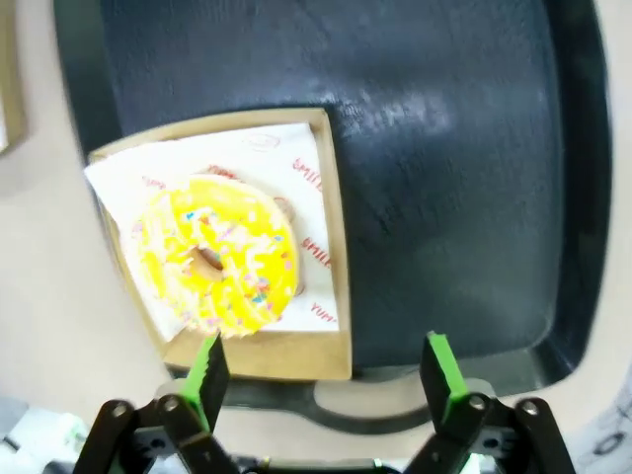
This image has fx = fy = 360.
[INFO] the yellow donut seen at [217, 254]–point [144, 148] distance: 66 mm
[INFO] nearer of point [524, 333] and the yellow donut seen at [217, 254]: the yellow donut seen at [217, 254]
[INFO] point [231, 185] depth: 164 mm
